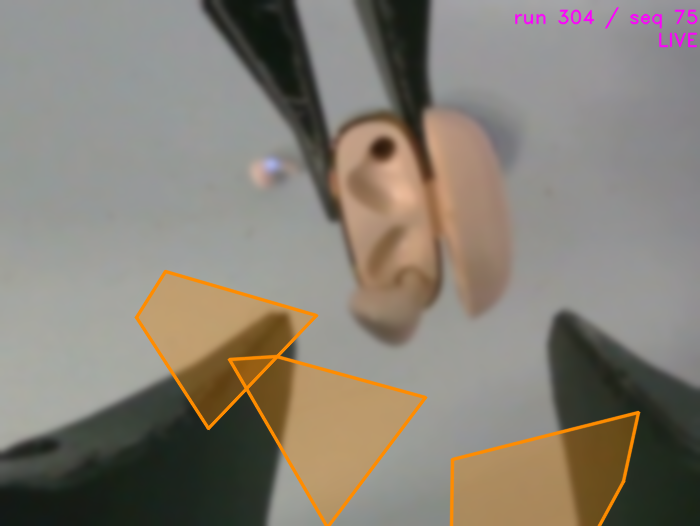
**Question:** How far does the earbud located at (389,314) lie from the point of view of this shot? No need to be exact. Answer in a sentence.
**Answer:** It's 15cm away.

